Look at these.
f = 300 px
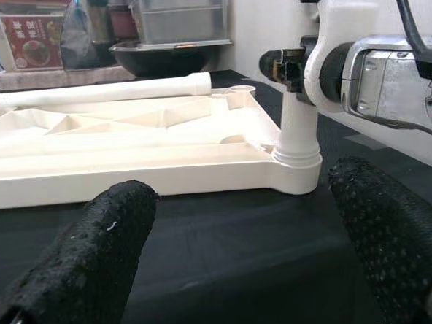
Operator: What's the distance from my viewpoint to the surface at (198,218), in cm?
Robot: 28.6 cm
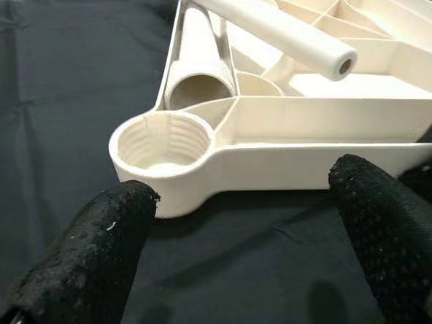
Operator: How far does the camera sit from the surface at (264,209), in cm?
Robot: 19.8 cm
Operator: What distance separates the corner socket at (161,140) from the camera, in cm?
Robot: 19.5 cm
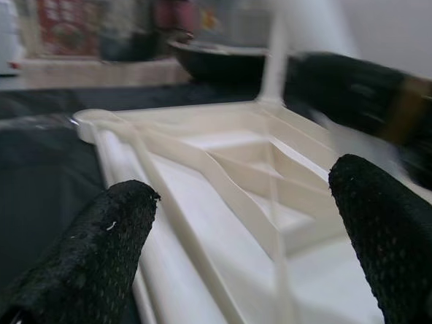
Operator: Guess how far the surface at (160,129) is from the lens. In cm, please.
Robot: 45.6 cm
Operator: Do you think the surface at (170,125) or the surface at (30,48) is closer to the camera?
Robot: the surface at (170,125)
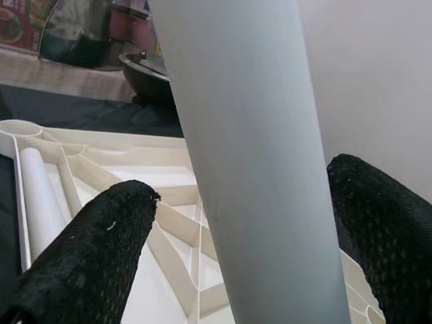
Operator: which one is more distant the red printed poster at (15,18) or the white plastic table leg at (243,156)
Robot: the red printed poster
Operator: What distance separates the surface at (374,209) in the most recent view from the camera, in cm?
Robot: 7.5 cm
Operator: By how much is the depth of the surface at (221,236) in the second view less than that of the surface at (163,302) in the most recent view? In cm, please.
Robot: 6.6 cm
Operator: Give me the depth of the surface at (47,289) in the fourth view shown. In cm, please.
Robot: 5.6 cm
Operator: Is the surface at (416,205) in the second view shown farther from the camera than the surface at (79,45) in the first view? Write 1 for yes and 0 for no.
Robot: 0
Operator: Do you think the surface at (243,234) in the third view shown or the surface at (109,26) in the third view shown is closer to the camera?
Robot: the surface at (243,234) in the third view shown
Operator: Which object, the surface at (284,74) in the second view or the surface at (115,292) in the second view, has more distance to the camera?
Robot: the surface at (284,74) in the second view
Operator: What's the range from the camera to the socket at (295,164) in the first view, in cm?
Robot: 30.2 cm
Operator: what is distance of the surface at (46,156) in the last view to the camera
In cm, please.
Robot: 39.4 cm
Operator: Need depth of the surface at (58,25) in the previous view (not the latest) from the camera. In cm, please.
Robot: 88.3 cm
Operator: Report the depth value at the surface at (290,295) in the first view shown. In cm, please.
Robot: 23.7 cm
